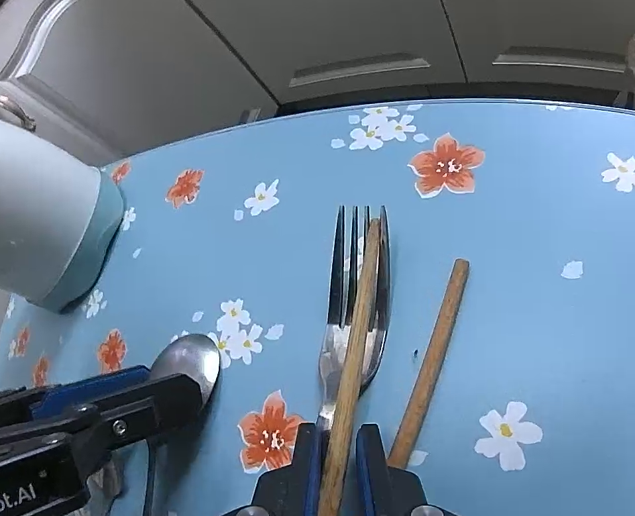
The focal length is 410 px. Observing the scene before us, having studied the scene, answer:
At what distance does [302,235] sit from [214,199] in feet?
0.22

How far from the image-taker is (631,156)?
0.397ft

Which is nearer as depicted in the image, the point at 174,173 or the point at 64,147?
the point at 174,173

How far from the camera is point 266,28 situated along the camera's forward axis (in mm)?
757

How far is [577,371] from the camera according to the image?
102 millimetres

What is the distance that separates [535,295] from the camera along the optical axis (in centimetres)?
11.9

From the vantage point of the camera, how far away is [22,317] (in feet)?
0.97

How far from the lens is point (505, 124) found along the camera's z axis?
0.15 meters

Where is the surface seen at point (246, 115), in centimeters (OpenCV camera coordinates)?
(-16.1, -33.4, 89.9)

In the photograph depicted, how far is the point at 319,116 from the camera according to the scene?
20.3cm

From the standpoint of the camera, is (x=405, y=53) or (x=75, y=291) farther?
(x=405, y=53)

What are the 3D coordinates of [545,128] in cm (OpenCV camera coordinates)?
(9.1, -5.7, 14.3)

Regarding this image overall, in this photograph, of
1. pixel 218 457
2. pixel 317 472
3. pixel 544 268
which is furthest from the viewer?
pixel 218 457

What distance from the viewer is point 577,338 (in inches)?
4.19

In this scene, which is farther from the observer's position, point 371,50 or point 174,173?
point 371,50

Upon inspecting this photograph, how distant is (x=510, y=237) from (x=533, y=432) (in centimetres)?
6.6

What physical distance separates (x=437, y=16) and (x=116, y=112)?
576mm

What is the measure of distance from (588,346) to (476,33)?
2.366 ft

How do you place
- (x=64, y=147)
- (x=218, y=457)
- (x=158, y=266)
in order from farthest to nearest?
(x=64, y=147)
(x=158, y=266)
(x=218, y=457)

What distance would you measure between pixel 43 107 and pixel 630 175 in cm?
67.4

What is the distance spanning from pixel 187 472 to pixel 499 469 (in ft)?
0.41

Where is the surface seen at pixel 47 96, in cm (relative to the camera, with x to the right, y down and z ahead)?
(-40.5, -26.8, 49.2)

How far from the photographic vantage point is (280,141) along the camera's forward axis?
0.21 m
